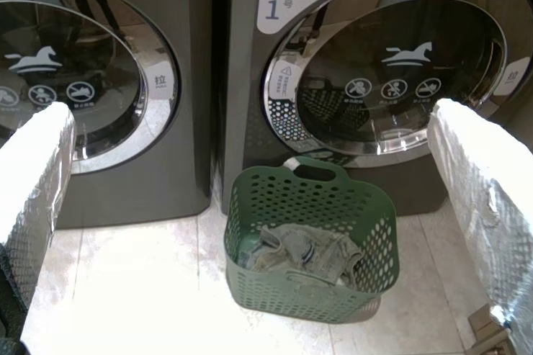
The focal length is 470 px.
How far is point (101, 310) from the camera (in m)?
1.229
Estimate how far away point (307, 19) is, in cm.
81.7
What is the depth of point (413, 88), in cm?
97.8
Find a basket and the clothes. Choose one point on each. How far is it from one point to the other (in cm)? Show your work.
Basket: pixel (310, 196), depth ≈ 119.1 cm
Clothes: pixel (302, 250), depth ≈ 123.1 cm
Difference across the image ≈ 14.9 cm
Depth difference = 123.1 - 119.1 = 4.0 cm
Distance = √(difference across the image² + depth difference²) = √(14.9² + 4.0²) = 15.4 cm
